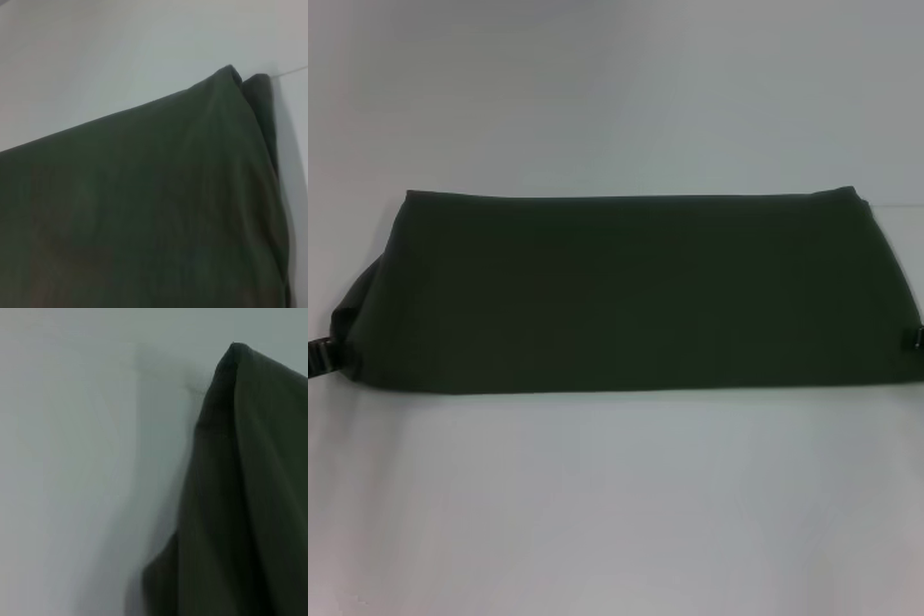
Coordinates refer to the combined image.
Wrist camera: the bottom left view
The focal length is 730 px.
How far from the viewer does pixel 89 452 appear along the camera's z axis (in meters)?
0.29

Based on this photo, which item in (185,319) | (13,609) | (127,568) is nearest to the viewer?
(13,609)

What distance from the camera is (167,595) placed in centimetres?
25.9

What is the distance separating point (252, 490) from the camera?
0.979ft

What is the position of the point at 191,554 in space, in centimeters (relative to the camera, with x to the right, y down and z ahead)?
(1.4, 3.4, 26.5)

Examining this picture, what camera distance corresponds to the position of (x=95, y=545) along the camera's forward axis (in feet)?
0.86

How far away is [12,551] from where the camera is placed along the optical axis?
0.24 metres

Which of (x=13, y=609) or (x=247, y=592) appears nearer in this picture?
(x=13, y=609)

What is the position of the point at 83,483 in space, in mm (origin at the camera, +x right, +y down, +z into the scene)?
(-27, 8, 279)

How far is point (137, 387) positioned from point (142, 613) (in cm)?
12.4

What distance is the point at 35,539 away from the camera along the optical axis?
9.84 inches

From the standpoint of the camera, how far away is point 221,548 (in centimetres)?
27.3

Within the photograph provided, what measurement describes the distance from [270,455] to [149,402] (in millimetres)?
62

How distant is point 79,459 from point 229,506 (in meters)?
0.06

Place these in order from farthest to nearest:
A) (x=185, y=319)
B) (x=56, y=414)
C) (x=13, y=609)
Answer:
(x=185, y=319) > (x=56, y=414) > (x=13, y=609)

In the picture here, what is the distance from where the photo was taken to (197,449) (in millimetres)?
322

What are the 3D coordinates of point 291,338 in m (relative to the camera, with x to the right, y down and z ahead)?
(0.088, -0.079, 0.459)

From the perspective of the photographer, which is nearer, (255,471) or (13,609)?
(13,609)

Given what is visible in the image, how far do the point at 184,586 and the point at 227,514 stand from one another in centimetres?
4.5

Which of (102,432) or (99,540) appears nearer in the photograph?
(99,540)

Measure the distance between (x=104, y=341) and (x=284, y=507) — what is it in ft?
0.41

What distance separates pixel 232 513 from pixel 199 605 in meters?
0.05

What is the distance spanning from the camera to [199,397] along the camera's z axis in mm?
359
